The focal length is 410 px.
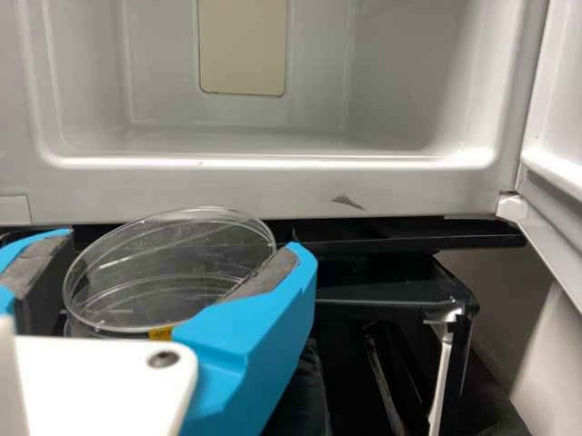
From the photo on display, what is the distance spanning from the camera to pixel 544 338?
300 mm

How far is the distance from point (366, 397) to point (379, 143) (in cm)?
24.5

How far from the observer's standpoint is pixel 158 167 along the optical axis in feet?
0.735

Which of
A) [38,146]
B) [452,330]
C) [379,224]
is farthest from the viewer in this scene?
[379,224]

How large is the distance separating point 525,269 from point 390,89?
209mm

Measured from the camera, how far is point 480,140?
279 millimetres

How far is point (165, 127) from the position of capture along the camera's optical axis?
474 millimetres

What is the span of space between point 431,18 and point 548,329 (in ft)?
0.844

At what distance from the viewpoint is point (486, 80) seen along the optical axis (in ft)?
0.893

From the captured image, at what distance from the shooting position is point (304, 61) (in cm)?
49.3

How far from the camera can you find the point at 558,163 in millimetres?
177

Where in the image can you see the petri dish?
(168, 272)

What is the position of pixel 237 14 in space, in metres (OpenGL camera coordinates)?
(-0.059, 0.229, -0.464)

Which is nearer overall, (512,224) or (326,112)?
(512,224)

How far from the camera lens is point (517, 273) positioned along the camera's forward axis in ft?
1.095

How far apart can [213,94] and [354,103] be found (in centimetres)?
16.9

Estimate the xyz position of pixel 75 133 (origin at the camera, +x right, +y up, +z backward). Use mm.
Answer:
(-131, 52, -252)

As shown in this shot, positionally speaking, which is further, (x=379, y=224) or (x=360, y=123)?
(x=360, y=123)
